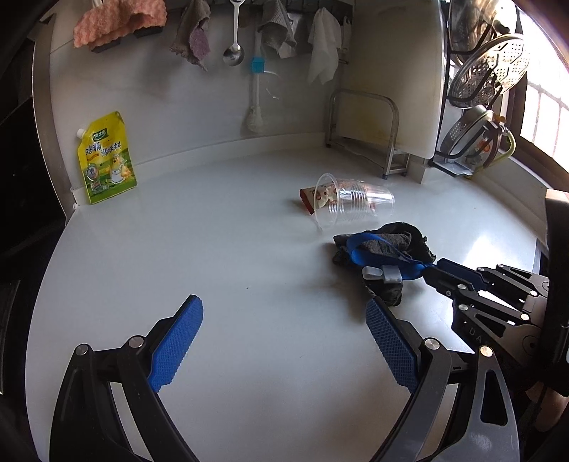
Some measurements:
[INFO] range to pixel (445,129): 0.33 meters.
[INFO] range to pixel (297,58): 0.38 meters.
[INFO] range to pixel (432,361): 0.06 meters.
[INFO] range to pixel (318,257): 0.24 meters.
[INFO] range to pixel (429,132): 0.29 meters.
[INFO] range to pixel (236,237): 0.26 meters.
